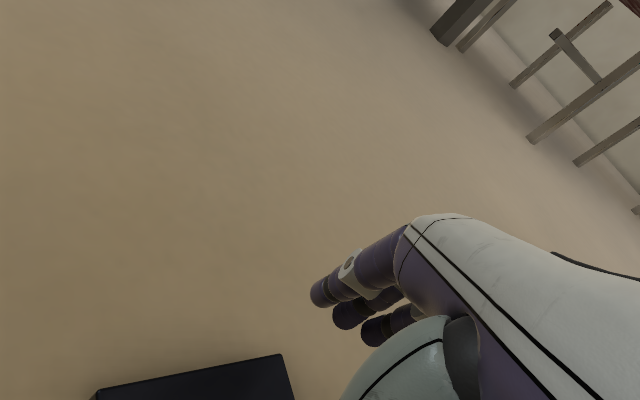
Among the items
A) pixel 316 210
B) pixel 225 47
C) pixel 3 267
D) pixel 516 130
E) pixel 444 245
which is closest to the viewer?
pixel 444 245

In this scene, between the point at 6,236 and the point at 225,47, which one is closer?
the point at 6,236

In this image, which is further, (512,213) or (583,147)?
(583,147)

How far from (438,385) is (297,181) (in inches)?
11.98

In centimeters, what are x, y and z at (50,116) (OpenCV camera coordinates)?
(-16.8, -5.2, 25.1)

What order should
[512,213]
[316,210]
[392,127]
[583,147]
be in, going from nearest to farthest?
[316,210]
[392,127]
[512,213]
[583,147]

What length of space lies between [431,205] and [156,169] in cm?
35.3

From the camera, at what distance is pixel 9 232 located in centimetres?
19.8

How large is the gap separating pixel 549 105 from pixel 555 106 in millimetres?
263

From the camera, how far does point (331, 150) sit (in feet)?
1.46

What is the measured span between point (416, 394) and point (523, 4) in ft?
12.28

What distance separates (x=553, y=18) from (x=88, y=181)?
3.52 meters

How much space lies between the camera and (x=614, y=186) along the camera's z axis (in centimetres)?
192.2

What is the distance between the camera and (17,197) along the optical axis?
0.21 meters

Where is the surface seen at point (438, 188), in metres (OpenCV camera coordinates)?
(0.167, -0.016, 0.567)

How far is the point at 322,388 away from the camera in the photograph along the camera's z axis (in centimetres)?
25.5

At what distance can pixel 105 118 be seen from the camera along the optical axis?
276 mm

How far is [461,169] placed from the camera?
678 millimetres

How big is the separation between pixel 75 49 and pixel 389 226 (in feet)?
1.03

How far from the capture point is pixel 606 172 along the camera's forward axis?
81.70 inches

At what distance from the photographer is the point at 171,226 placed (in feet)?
0.84

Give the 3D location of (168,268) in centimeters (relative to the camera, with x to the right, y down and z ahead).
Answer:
(-9.0, 4.1, 23.9)

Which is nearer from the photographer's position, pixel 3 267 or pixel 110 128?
pixel 3 267
